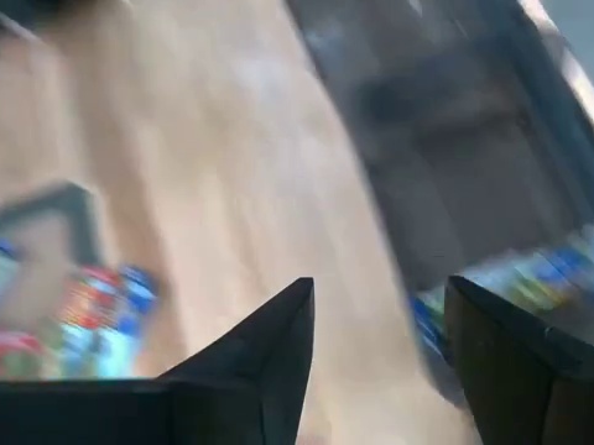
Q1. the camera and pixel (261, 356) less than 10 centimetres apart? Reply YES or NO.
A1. YES

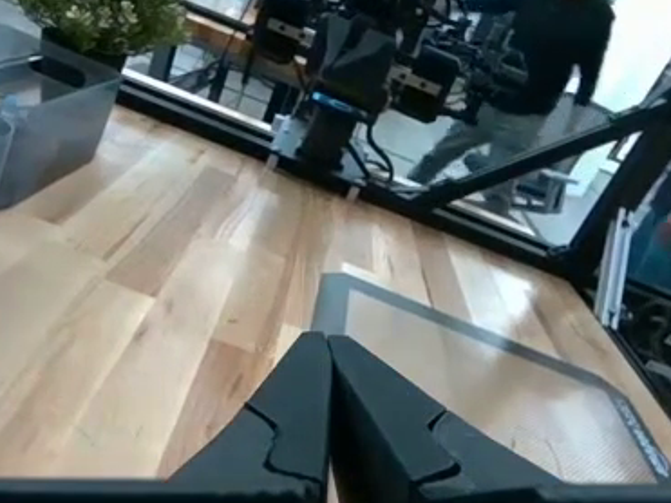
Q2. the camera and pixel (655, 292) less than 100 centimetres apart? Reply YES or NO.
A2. YES

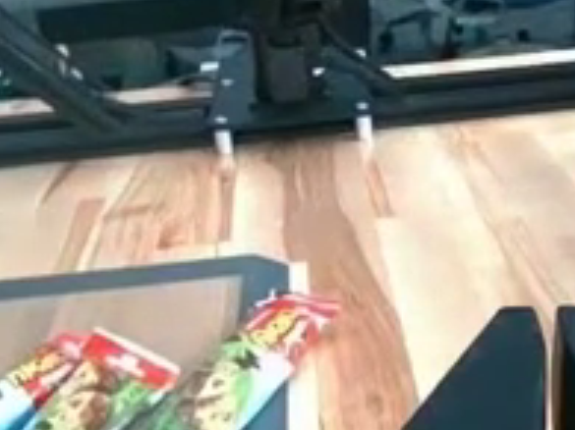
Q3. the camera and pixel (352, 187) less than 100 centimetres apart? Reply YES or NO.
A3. YES

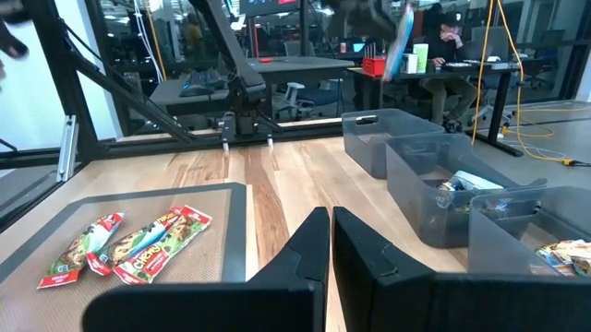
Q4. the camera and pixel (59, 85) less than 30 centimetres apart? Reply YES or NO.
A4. NO

